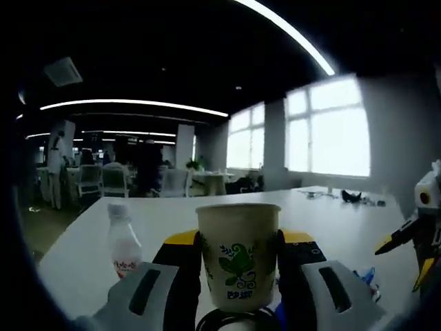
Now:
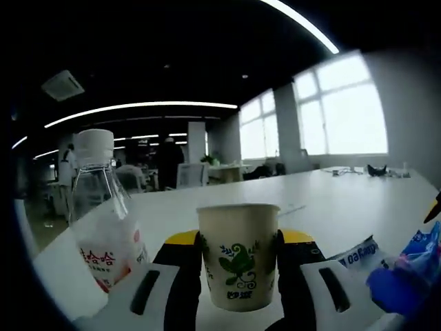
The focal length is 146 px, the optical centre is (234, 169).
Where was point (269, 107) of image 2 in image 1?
[259, 119]
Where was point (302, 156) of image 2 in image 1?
[285, 172]
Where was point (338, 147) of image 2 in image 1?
[321, 167]
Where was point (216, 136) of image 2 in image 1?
[203, 141]
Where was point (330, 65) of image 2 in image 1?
[324, 86]
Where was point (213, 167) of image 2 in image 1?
[198, 172]
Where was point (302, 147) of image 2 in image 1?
[286, 162]
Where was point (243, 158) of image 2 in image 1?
[228, 166]
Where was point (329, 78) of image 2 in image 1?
[321, 98]
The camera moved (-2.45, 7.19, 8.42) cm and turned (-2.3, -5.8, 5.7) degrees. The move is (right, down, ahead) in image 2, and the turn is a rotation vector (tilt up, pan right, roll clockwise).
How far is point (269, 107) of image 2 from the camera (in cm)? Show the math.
In image 1: (259, 119)
Lens distortion: too large to triangulate
Estimated depth: about 339.6 cm
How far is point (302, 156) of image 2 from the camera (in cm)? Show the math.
In image 1: (285, 172)
Lens distortion: too large to triangulate
Estimated depth: about 154.0 cm
